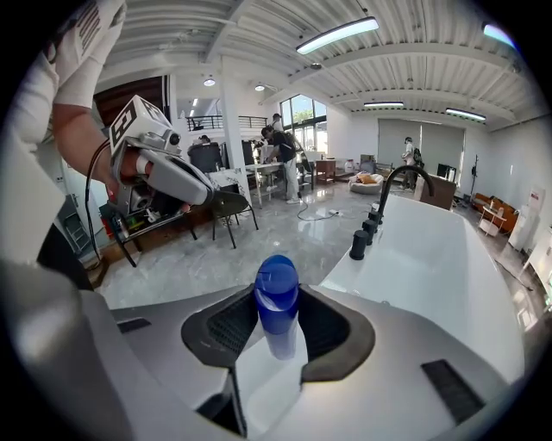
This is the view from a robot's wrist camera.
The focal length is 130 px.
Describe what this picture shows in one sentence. A wide fisheye view from a gripper holding a blue-topped object with a clear lower part beside a white tub, in a large bright room with a shiny floor, where a person on the left holds another handheld device and other people stand in the background.
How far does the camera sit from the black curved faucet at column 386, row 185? 0.44 m
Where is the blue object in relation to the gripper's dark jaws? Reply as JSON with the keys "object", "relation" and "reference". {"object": "blue object", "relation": "between", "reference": "the gripper's dark jaws"}
